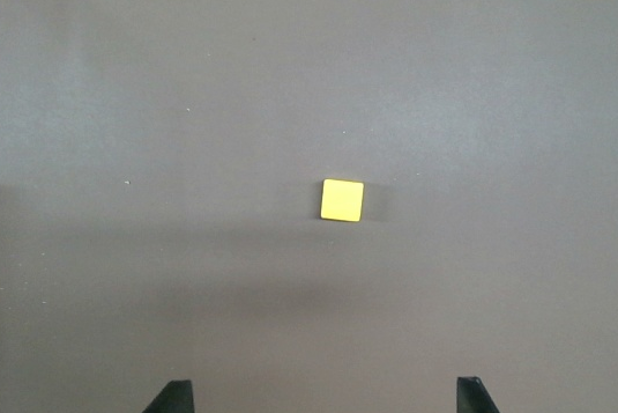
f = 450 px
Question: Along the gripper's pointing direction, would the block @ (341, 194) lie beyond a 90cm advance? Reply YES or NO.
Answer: NO.

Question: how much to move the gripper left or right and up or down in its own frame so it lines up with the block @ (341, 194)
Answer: 0.3cm to the left, 4.8cm up.

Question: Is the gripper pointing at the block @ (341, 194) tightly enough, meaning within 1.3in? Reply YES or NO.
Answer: NO.

